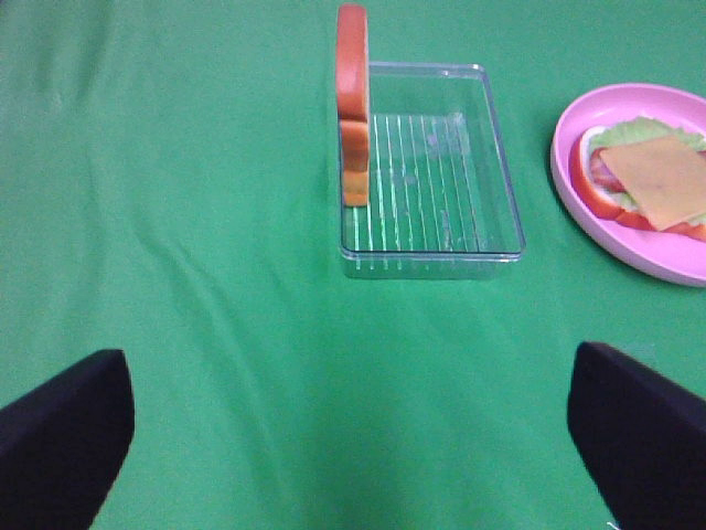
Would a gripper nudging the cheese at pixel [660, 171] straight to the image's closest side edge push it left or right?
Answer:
Right
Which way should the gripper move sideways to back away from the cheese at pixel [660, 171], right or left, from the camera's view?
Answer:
Left
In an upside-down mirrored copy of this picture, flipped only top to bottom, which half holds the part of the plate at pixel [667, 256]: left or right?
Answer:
Right
